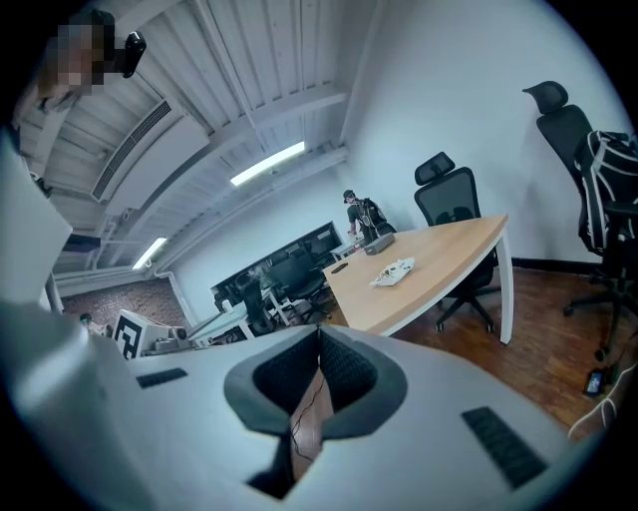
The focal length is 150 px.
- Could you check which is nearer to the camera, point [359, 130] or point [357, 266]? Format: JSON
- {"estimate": "point [357, 266]"}
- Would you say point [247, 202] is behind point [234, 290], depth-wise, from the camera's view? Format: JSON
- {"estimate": false}
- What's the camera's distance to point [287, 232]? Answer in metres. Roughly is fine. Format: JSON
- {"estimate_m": 3.4}
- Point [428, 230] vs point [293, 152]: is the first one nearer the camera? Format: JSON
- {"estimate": true}
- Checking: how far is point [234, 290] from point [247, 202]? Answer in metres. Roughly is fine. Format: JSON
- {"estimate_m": 2.1}
